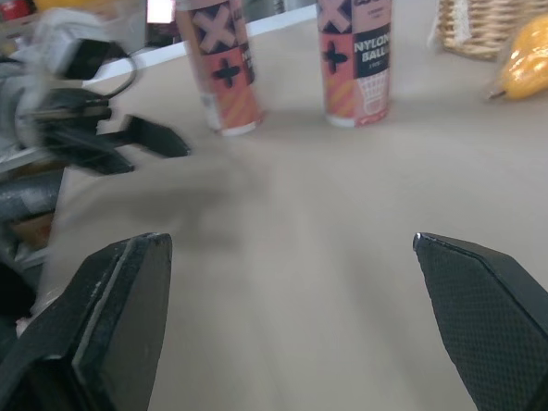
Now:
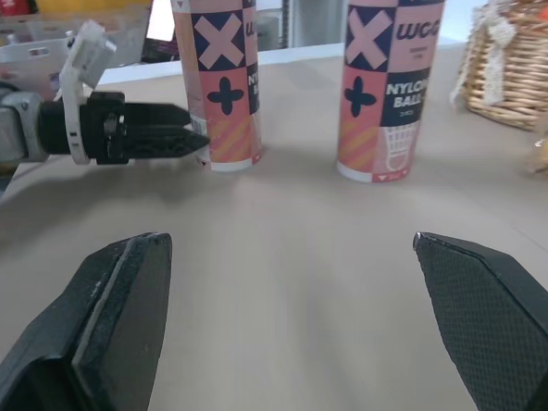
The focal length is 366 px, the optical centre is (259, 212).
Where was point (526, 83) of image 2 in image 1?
[489, 19]
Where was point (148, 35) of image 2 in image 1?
[149, 20]
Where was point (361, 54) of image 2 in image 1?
[329, 21]
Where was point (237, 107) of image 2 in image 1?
[236, 81]
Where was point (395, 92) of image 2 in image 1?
[361, 49]
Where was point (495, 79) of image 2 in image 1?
[463, 18]
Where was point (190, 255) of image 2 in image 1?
[215, 202]
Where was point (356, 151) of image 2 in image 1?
[339, 102]
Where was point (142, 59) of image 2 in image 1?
[146, 45]
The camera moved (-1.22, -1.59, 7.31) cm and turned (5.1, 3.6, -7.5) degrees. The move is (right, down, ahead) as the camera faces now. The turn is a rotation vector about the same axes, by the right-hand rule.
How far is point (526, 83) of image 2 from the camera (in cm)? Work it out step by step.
Match in image 1: (489, 19)
Lens distortion: small
With the camera's turn undone = (489, 19) rotated by (-5.1, -3.6, 7.5) degrees = (470, 92)
Disparity in x = 470 - 526 = -56 px
Pixels from centre = 470 - 259 = 211 px
Depth = (focal length * move right - pixels from centre * move ahead) / disparity = (366 * (-1.22) - 211 * 7.31) / (-56) = (-446.52 - 1542.41) / (-56) = -1988.93 / (-56) = 35.5 cm
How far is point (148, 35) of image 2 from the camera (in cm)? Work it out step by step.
Match in image 1: (149, 20)
Lens distortion: small
With the camera's turn undone = (149, 20) rotated by (-5.1, -3.6, 7.5) degrees = (152, 43)
Disparity in y = 43 - 35 = 8 px, too small to triangulate
Depth by eye ≈ 87.1 cm
